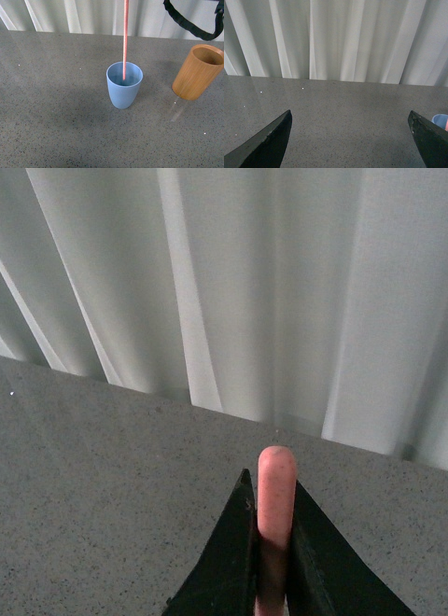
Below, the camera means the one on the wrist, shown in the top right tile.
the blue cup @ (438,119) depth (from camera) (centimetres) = 35.3
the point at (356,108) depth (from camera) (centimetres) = 51.9
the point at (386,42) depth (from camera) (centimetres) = 59.2
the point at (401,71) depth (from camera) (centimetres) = 64.2
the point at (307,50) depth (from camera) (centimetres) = 65.0
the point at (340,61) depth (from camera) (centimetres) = 65.8
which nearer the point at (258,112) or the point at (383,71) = point at (258,112)
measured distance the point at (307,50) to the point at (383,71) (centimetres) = 37.5
